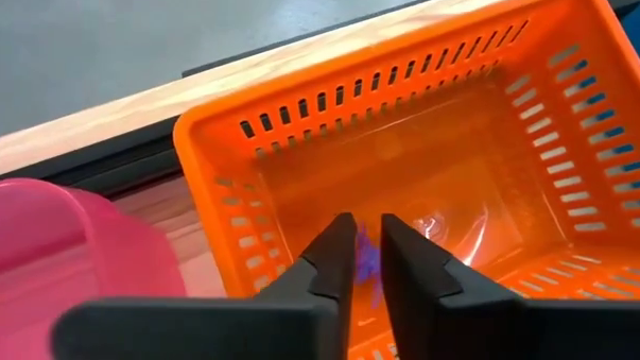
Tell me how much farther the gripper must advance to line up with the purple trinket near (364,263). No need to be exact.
0.03 m.

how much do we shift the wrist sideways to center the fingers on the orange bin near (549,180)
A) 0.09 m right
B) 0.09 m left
A) 0.09 m right

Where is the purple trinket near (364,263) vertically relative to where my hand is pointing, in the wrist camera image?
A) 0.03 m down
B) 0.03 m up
A) 0.03 m down

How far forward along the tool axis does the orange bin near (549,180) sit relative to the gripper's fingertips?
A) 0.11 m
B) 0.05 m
B) 0.05 m

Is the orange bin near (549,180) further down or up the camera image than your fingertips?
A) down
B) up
B) up

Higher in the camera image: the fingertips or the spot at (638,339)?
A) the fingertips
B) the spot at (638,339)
A) the fingertips

